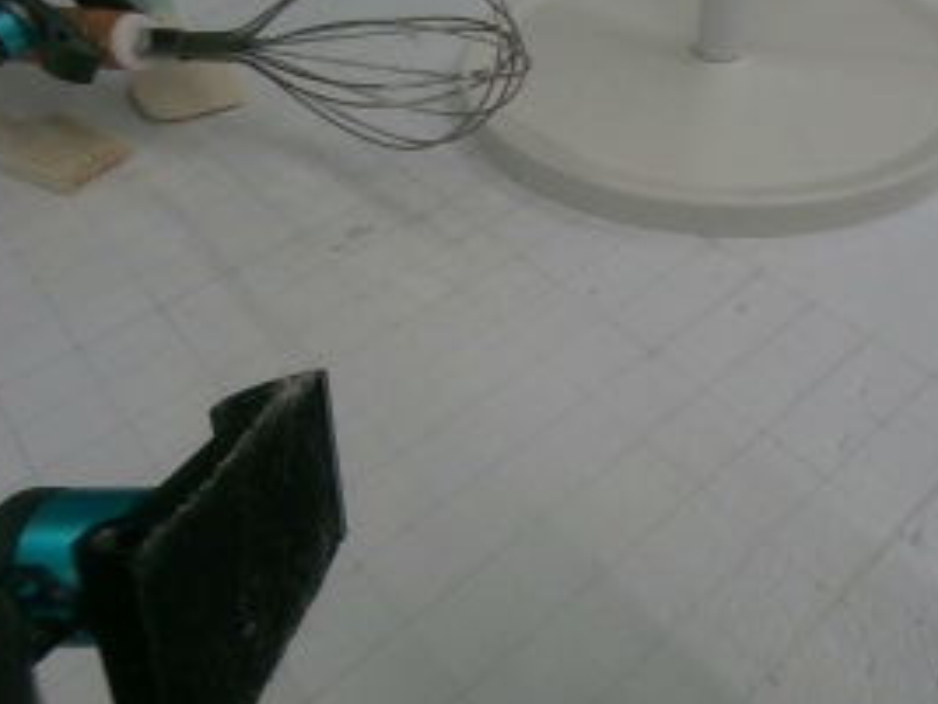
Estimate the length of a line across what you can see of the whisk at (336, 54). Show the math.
Actual size ≈ 14.9 cm
Opposite edges: (113, 54), (526, 54)
Apparent size = 526 - 113 = 413 px
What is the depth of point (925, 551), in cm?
16.9
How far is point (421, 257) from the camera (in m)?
0.243
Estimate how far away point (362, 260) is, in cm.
24.3
